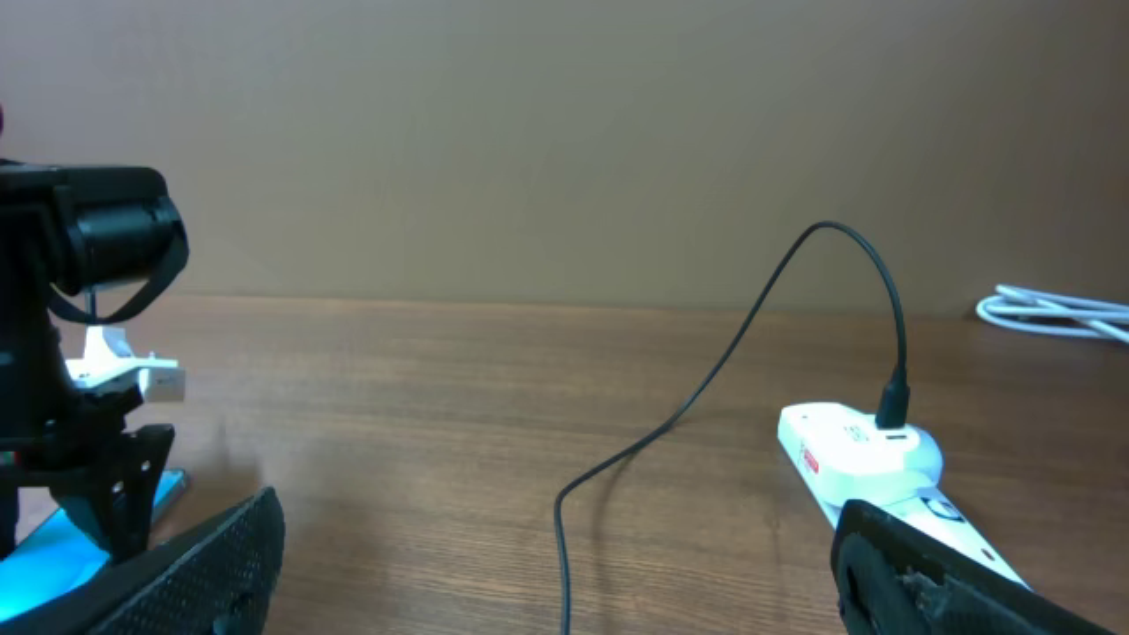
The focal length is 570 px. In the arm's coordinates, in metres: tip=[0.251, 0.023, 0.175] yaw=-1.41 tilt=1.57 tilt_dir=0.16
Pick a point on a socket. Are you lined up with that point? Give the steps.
Socket: at (863, 463)
Spot straight below the gripper: below the image
Offset right in the image ≈ 0.157 m
Offset up in the image ≈ 0.173 m
Image right, in the arm's axes = (cos(yaw), sin(yaw)) = (cos(-1.41), sin(-1.41)) = (0.160, -0.987)
Image up, in the arm's axes = (-sin(yaw), cos(yaw)) = (0.987, 0.160)
Move = offset right × image right + offset up × image up = 0.157 × (0.160, -0.987) + 0.173 × (0.987, 0.160) = (0.196, -0.127) m
New position = tip + move = (0.251, 0.023) + (0.196, -0.127) = (0.447, -0.104) m
Distance to move = √(0.196² + (-0.127)²) = 0.234 m
Lined up (within 0.02 m)? 0.234 ≥ 0.02, so no
